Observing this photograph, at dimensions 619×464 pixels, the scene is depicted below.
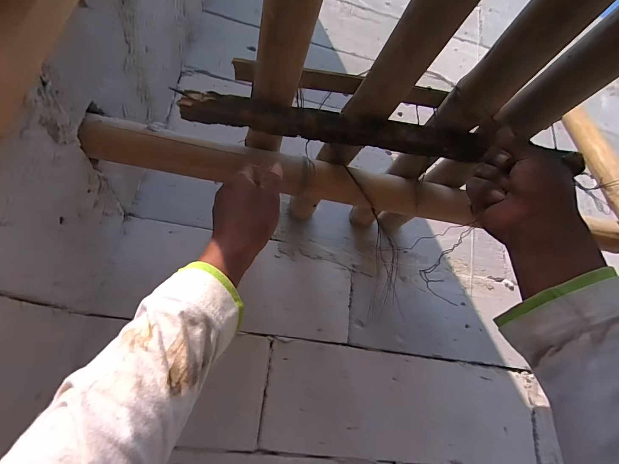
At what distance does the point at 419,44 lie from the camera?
0.325 m

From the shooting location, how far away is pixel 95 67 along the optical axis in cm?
43.3

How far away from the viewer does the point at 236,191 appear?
1.080 feet

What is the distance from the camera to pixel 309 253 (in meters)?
0.752

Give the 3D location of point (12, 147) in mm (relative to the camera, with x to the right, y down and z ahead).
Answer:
(-272, -78, 304)

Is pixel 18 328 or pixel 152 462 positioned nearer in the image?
pixel 152 462

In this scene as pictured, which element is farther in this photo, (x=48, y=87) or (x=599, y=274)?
(x=48, y=87)

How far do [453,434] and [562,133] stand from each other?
2.337 ft

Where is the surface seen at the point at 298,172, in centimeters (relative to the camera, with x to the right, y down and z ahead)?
(-1.6, -8.9, 49.8)

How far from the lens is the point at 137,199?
2.316 ft

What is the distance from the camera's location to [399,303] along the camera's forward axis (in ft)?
2.522

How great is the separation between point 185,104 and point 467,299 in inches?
28.82

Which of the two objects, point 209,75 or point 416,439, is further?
point 209,75

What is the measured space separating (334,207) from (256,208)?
0.475 metres

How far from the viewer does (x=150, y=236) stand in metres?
0.690

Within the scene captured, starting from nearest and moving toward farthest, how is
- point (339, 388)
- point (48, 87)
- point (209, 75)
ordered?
point (48, 87) < point (339, 388) < point (209, 75)

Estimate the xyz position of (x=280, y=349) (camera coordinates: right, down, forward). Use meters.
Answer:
(-0.059, 0.239, 0.674)

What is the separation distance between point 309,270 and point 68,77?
525 millimetres

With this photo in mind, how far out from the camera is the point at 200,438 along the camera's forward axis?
596mm

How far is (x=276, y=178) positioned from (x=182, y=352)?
205 millimetres

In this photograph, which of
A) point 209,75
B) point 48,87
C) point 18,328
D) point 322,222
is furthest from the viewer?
point 209,75

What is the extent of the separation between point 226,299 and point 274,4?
0.881ft

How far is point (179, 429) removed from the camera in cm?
21.1
